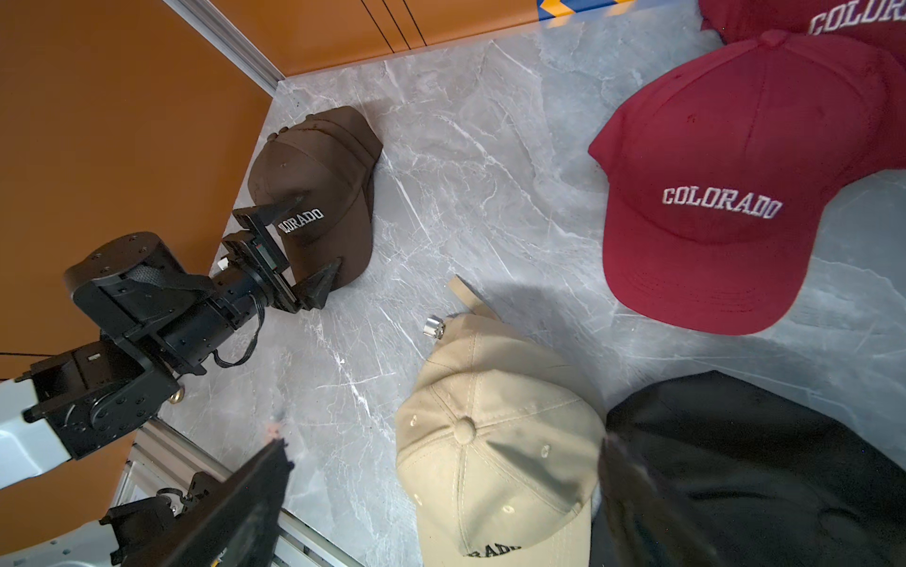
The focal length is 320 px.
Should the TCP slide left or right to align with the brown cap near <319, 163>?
left
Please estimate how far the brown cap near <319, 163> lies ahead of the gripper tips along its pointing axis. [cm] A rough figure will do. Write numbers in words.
forty centimetres
